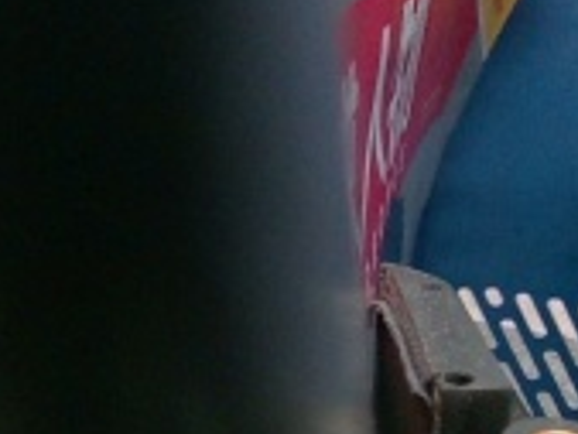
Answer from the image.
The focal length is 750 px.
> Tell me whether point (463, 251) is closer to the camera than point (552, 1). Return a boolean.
False
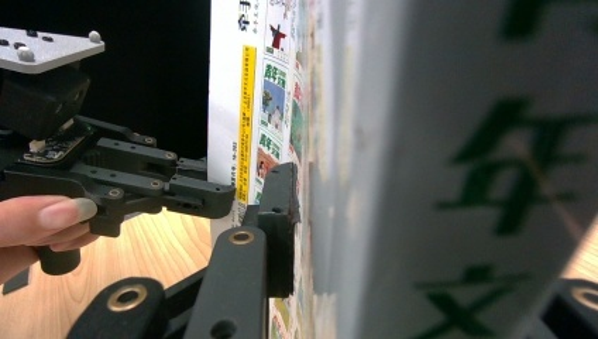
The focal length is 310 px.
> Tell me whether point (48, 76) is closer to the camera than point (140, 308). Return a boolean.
False
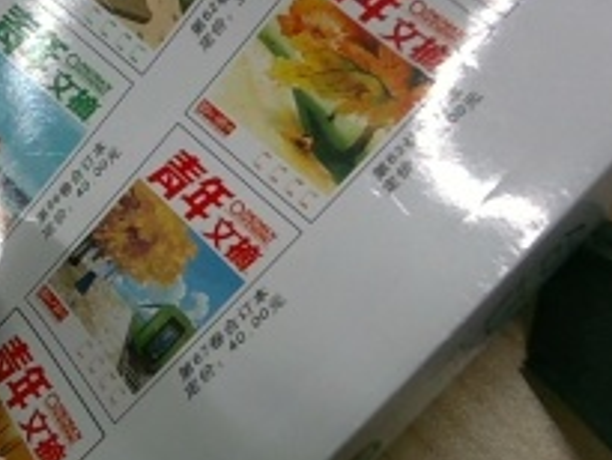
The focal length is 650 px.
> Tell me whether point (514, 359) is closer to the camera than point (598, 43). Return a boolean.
False
